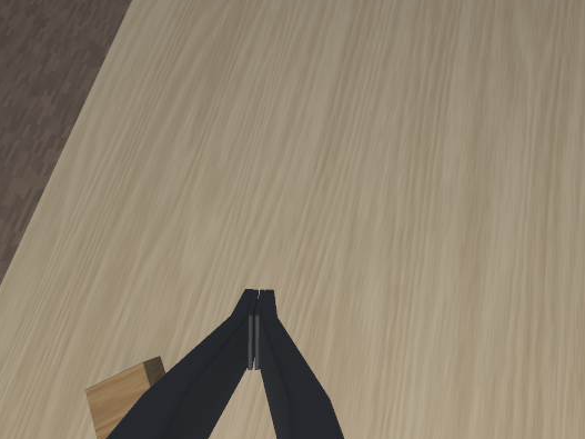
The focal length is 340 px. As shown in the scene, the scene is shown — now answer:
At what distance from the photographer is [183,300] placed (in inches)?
11.02

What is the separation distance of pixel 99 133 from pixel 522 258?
0.391m

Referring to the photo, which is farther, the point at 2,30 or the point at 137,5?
the point at 2,30

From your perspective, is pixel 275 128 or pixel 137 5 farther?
pixel 137 5

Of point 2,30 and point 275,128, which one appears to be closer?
point 275,128

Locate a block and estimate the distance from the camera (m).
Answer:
(120,395), 0.237 m

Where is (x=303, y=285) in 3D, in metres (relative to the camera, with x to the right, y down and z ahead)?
(0.008, 0.054, 0.279)

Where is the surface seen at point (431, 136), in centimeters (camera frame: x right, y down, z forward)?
(12.4, -7.5, 30.4)

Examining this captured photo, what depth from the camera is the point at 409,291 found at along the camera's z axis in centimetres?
27.4

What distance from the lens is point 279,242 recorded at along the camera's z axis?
28.8 cm

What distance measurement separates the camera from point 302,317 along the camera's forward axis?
273 millimetres

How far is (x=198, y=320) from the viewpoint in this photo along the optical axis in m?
0.276

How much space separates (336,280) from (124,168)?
219 millimetres

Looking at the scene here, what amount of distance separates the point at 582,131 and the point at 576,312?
154mm

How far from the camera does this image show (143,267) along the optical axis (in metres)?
0.288

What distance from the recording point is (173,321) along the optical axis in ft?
0.907

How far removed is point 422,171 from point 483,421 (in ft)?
0.629

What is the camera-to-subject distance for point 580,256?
0.275 m
